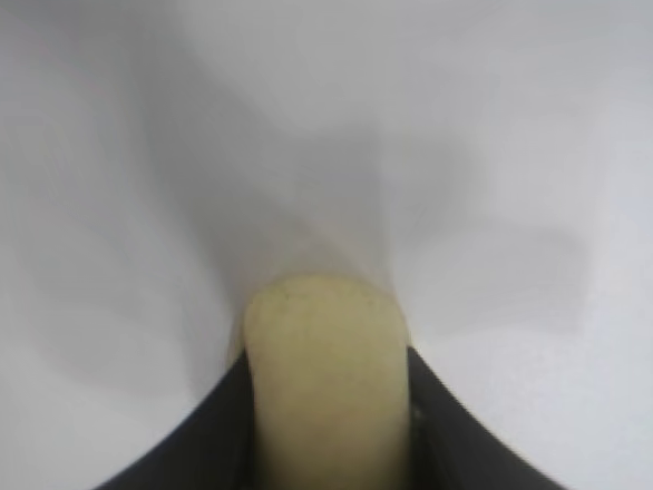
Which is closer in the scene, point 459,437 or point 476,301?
point 459,437

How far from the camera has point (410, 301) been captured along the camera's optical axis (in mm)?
126

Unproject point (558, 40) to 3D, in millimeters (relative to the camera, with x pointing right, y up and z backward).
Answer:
(43, 38, -107)

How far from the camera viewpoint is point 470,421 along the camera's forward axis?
9.0cm

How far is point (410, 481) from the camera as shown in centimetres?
9.4

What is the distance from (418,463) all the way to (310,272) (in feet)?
0.158

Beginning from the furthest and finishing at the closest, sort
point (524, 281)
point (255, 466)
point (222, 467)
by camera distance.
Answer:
point (524, 281), point (255, 466), point (222, 467)

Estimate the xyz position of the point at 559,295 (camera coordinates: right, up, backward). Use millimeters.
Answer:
(50, -11, -125)

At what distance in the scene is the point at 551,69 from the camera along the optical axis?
109mm

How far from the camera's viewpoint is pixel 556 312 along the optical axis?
12.6 centimetres

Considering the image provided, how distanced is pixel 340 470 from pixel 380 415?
0.035 feet

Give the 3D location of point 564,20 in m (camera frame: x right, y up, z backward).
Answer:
(0.044, 0.041, -0.106)

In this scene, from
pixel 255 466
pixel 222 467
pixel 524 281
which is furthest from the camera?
pixel 524 281

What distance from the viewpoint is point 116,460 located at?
145 millimetres

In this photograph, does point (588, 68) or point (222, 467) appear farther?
point (588, 68)

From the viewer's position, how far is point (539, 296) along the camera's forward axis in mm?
125

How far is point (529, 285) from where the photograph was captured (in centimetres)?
12.4

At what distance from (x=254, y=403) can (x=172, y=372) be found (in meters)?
0.047

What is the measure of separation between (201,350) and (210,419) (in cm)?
4.6

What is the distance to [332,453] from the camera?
92mm

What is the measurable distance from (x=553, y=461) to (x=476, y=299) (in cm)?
4.7
